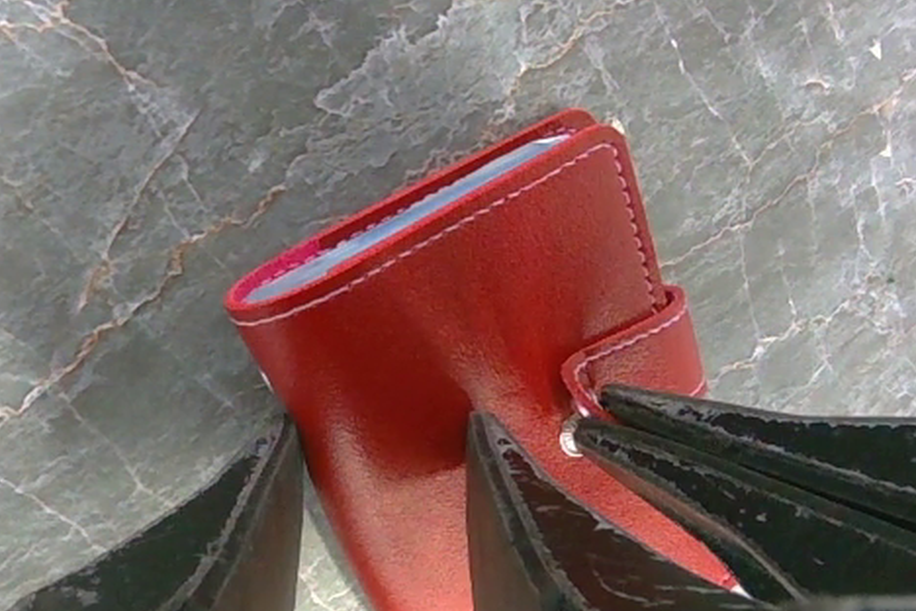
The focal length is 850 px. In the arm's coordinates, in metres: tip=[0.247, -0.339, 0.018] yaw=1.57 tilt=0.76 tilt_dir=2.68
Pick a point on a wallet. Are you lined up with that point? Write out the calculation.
Wallet: at (480, 298)
Where the gripper would land if lowered straight down: (382, 435)
Gap right in the image ≈ 0.014 m
Gap up in the image ≈ 0.024 m
Image right, in the arm's axes = (cos(yaw), sin(yaw)) = (cos(1.57), sin(1.57)) = (0.001, 1.000)
Image up, in the arm's axes = (-sin(yaw), cos(yaw)) = (-1.000, 0.001)
Move = gap right × image right + gap up × image up = 0.014 × (0.001, 1.000) + 0.024 × (-1.000, 0.001) = (-0.024, 0.014) m
Target = tip + move = (0.247, -0.339) + (-0.024, 0.014) = (0.223, -0.325) m
Distance to move = √((-0.024)² + 0.014²) = 0.028 m
Lined up (within 0.02 m)? 0.028 ≥ 0.02, so no
